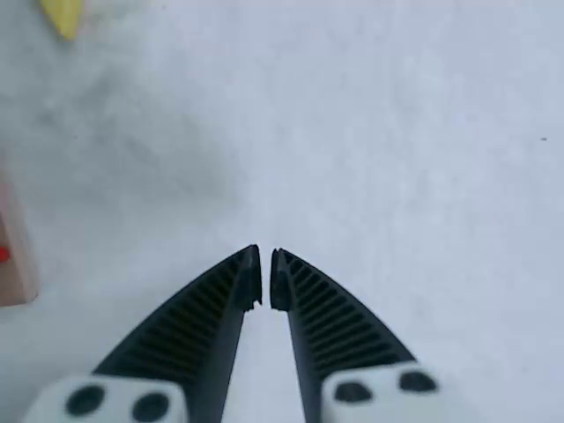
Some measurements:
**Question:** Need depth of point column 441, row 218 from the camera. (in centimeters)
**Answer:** Estimated at 20.6 cm.

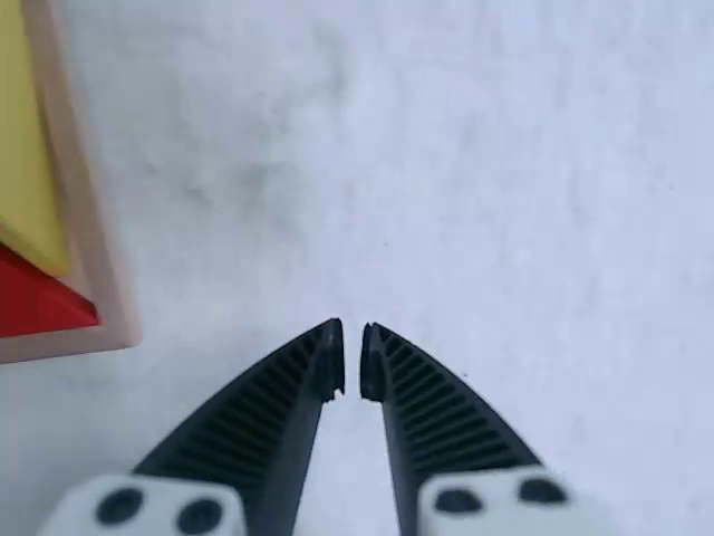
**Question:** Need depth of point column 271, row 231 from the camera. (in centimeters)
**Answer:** Estimated at 17.5 cm.

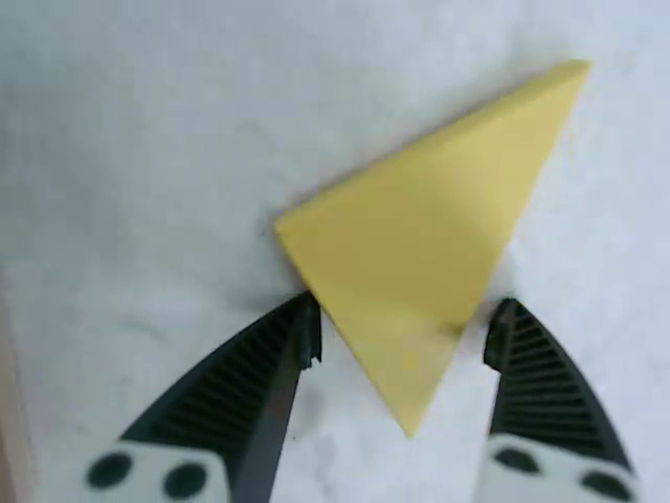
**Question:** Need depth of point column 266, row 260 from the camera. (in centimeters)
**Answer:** Estimated at 13.1 cm.

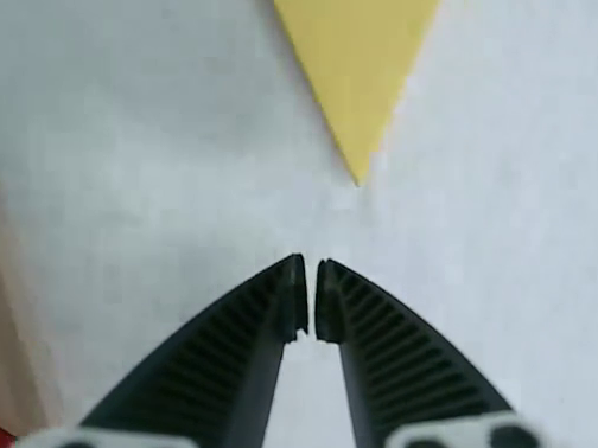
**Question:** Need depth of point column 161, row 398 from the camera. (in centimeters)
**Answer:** Estimated at 9.0 cm.

